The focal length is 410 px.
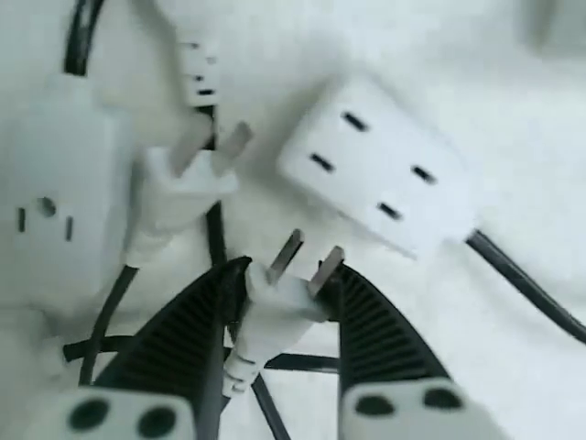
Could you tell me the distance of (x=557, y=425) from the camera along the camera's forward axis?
150mm

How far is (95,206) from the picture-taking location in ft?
0.349

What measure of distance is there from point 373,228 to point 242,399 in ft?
0.286

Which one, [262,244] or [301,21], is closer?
[301,21]

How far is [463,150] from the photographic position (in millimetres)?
119

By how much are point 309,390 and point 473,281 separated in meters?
0.069

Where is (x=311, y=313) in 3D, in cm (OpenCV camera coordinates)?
(0.6, 2.6, 11.1)

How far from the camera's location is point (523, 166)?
4.73 inches

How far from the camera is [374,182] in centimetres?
10.3

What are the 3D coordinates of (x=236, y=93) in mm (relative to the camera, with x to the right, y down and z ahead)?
(-14, -33, 116)

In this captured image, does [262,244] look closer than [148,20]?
No

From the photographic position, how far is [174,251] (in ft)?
0.433

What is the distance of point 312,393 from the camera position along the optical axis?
15.0 cm

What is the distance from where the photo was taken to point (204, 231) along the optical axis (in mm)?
130

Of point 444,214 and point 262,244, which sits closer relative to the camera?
point 444,214

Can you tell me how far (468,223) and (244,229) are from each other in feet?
0.210

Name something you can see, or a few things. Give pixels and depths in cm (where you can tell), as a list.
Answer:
- white two-prong plug [276,316]
- white outlet block [375,165]: 10.2 cm
- larger white outlet [50,211]: 10.9 cm

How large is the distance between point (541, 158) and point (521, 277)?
0.035m
